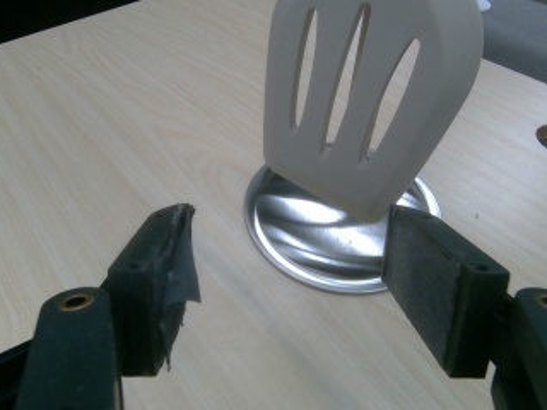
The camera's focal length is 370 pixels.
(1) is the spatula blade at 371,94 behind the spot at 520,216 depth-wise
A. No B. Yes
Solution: A
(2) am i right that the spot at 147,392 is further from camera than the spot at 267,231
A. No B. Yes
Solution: A
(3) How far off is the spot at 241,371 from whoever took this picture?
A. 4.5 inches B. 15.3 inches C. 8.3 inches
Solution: C
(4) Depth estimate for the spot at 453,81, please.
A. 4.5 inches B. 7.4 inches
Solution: A
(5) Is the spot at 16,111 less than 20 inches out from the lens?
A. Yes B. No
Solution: A
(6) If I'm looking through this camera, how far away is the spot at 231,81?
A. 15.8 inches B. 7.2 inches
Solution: A
